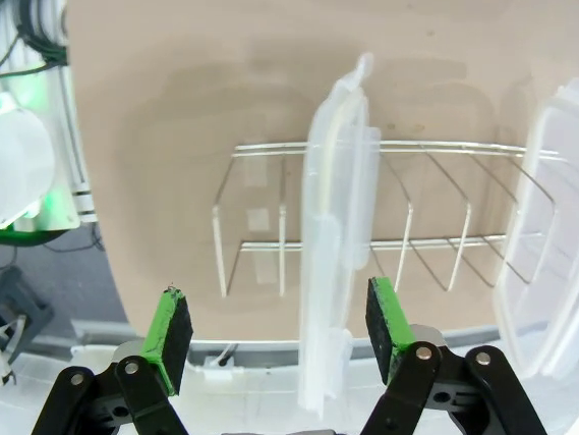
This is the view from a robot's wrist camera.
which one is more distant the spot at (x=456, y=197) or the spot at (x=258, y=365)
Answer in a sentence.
Looking at the spot at (x=456, y=197) and the spot at (x=258, y=365), the one further back is the spot at (x=258, y=365).
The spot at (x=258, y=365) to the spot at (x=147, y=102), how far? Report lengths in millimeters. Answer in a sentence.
The straight-line distance between the spot at (x=258, y=365) and the spot at (x=147, y=102) is 1478mm.
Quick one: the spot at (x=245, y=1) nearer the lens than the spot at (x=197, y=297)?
Yes.
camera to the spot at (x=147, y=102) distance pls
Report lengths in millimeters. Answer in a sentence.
The spot at (x=147, y=102) appears at a camera distance of 275mm.
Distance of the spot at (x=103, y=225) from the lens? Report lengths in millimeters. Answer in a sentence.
Along the camera's viewing axis, the spot at (x=103, y=225) is 322mm out.
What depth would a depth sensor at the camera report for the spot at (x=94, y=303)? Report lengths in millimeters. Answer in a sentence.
From where the picture was taken, the spot at (x=94, y=303) is about 1534mm away.
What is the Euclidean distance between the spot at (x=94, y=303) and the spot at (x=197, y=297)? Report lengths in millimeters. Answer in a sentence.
The spot at (x=94, y=303) and the spot at (x=197, y=297) sit about 1474mm from each other.
